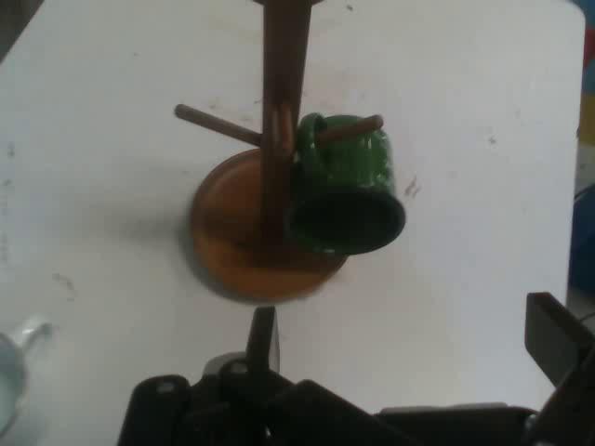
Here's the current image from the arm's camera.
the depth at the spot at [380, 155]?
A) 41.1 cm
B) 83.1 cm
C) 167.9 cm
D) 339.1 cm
A
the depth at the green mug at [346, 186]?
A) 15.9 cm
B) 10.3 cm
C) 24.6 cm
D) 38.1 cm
D
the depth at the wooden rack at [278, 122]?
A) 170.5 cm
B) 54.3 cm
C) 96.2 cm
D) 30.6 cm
D
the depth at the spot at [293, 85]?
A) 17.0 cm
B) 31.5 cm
B
